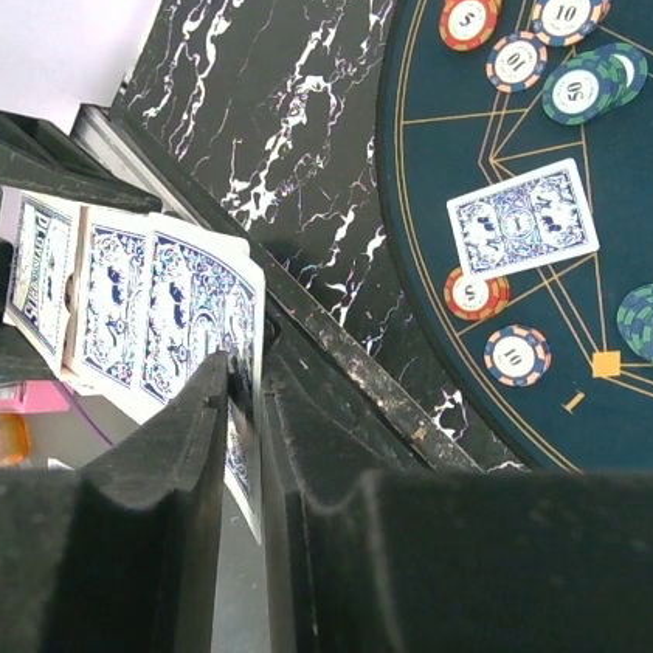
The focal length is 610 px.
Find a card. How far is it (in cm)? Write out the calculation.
Location: (525, 222)
Opposite edges: (509, 180), (533, 267)
Apparent span = sqrt((533 - 509)^2 + (267 - 180)^2) = 90 px
Real span: about 6.2 cm
Distance from the camera = focal length * real span / apparent span = 610 * 6.2 / 90 = 42.0 cm
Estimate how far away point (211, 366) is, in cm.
13.3
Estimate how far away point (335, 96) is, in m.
0.520
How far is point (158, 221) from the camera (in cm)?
19.1
